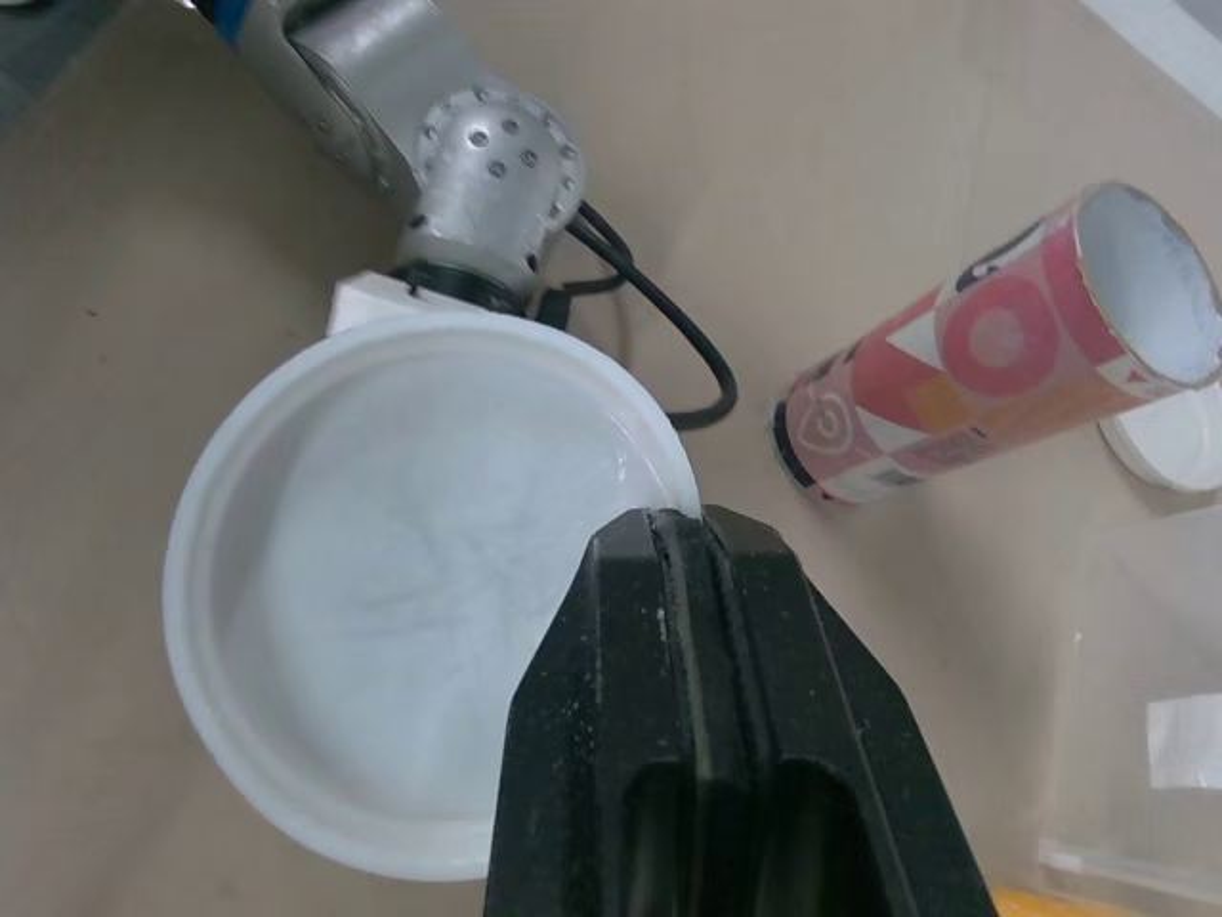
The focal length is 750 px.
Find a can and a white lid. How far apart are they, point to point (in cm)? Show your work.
Can: at (1089, 319), depth ~ 19.8 cm
White lid: at (1169, 440), depth ~ 43.9 cm
Offset in the image plane ~ 20.5 cm
Depth offset = 43.9 - 19.8 = 24.1 cm
Total distance = sqrt(offset in the image plane**2 + depth offset**2) = sqrt(20.5**2 + 24.1**2) = 31.6 cm
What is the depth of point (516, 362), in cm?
10.6
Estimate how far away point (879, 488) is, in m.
0.303
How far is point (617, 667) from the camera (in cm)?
6.2
